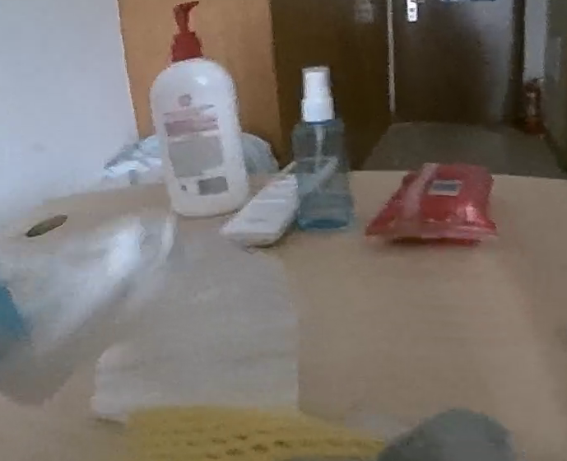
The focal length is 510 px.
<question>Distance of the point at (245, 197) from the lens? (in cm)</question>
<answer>46.7 centimetres</answer>
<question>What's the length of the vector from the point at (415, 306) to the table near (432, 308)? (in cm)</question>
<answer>1.0 centimetres</answer>
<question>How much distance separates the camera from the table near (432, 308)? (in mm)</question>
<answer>277 millimetres</answer>
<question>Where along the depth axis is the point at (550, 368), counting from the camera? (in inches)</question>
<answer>8.4 inches</answer>
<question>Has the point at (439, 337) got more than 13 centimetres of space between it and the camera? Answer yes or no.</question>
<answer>yes</answer>
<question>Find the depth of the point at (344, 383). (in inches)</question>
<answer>9.1 inches</answer>
